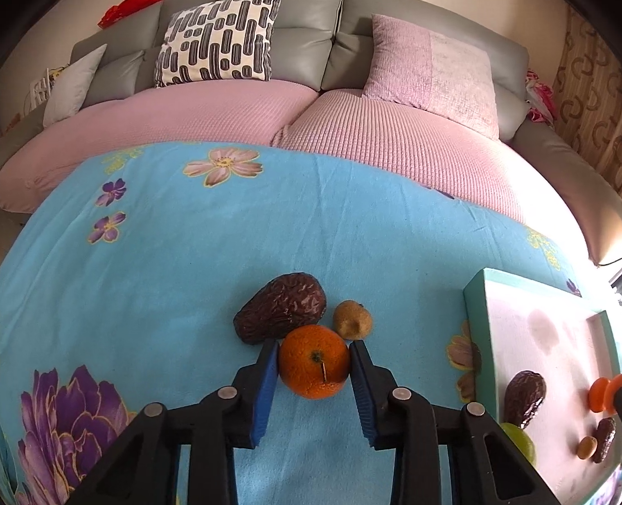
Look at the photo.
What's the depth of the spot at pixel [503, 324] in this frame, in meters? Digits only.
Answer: 0.16
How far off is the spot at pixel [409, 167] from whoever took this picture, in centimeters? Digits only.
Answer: 33
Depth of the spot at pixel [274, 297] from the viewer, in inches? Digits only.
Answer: 5
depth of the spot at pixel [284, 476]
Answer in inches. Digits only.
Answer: 4
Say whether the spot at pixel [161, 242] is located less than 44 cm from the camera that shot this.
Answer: Yes
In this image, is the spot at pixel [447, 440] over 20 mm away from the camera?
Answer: Yes
